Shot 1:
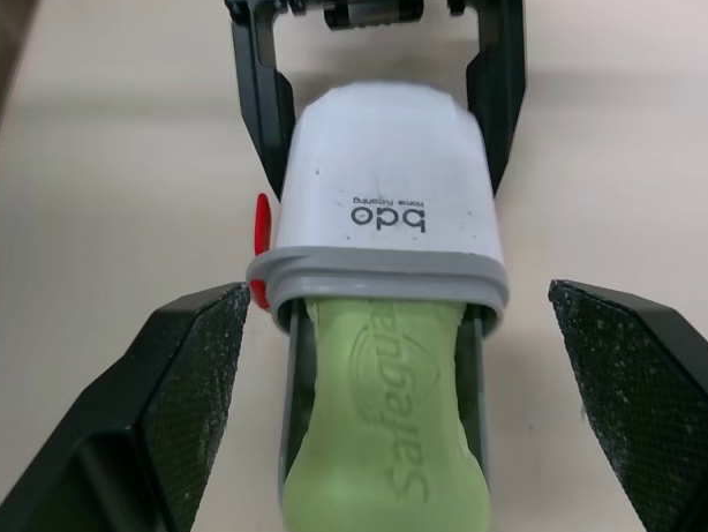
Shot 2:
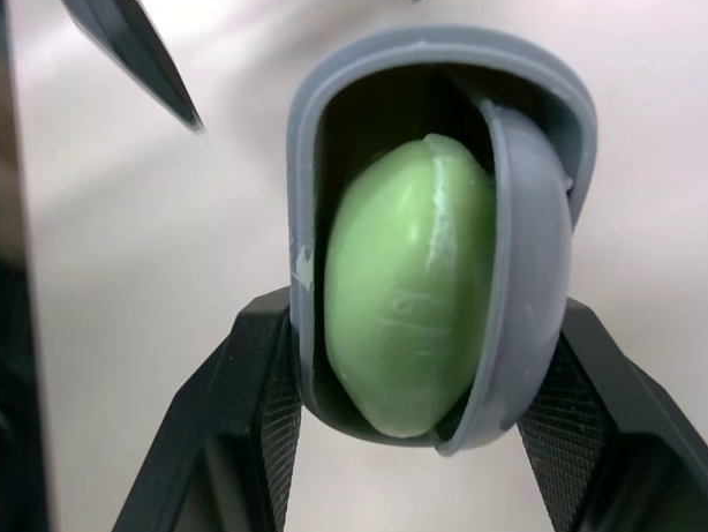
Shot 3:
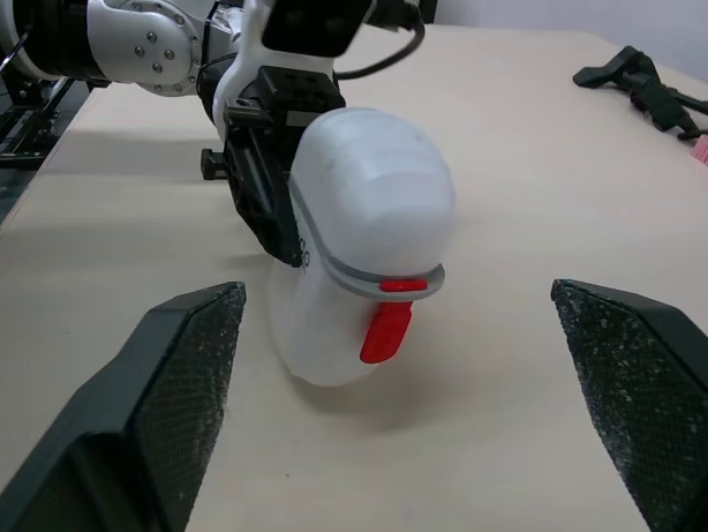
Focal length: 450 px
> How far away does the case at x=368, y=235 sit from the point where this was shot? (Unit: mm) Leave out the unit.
135
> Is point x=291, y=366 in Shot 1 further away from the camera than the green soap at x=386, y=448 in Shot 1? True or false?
True.
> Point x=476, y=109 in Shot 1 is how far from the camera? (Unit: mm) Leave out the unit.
144
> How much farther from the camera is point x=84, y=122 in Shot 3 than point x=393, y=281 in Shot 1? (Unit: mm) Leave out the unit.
265
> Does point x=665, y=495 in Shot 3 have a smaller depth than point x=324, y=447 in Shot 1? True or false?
True.
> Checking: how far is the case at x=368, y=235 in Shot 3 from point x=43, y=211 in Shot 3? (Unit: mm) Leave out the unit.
239
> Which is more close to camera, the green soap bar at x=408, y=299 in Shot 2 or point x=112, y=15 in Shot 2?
green soap bar at x=408, y=299 in Shot 2
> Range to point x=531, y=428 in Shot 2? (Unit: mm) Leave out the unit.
73
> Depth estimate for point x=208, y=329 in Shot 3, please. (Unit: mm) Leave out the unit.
81
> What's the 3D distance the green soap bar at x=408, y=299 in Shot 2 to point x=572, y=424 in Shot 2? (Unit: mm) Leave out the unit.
30
